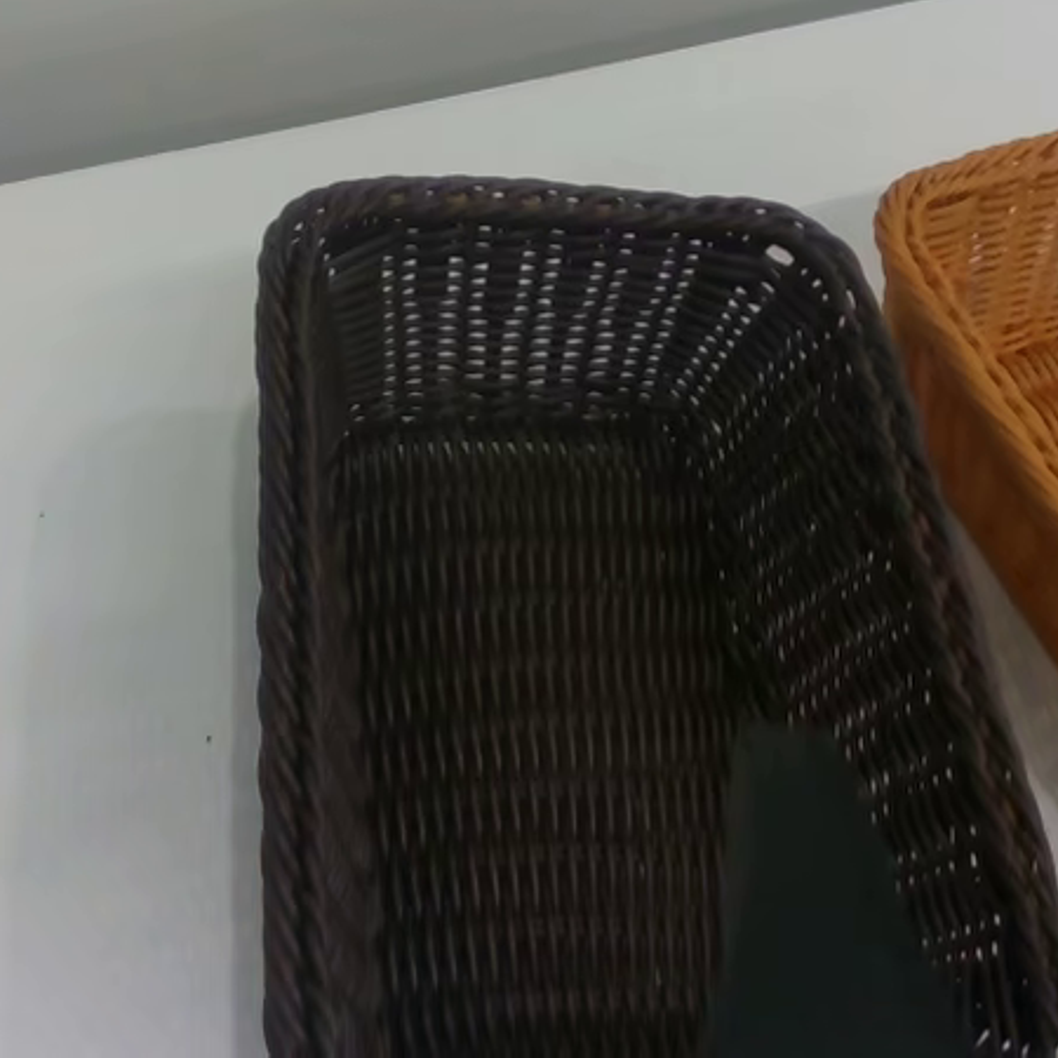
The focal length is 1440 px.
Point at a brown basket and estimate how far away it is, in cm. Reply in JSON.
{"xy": [600, 506], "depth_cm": 52.7}
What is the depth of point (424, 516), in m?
0.515
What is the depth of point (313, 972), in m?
0.335
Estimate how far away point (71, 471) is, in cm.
51.8
